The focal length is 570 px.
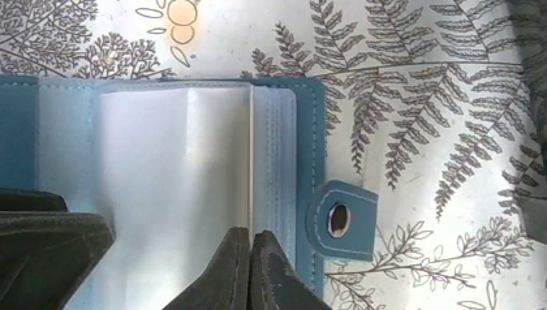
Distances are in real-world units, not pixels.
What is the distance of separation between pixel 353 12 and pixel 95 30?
92 mm

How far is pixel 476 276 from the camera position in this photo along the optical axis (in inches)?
7.41

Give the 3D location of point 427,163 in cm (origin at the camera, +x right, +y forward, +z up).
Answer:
(5.2, 19.1, -0.3)

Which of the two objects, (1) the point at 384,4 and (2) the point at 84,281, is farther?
(1) the point at 384,4

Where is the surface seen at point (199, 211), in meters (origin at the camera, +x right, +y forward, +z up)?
(-0.024, 0.179, -0.018)

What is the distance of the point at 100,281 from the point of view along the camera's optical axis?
18.6 cm

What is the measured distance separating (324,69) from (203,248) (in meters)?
0.07

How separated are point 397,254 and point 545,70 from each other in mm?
74

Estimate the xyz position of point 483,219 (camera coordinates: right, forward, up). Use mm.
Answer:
(70, 188, -22)

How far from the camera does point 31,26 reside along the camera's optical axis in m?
0.21

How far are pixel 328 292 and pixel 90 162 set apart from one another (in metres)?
0.09

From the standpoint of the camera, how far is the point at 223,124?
0.583 feet

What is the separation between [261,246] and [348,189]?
6.5 cm

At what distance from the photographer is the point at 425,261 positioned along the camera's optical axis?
0.19m

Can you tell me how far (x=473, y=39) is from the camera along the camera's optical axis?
19.0cm

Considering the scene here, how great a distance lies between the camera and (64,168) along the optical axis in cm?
18.8

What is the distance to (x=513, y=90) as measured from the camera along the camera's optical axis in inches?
7.42

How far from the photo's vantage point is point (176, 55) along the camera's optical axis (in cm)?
20.0

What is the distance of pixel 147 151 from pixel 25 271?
0.05m
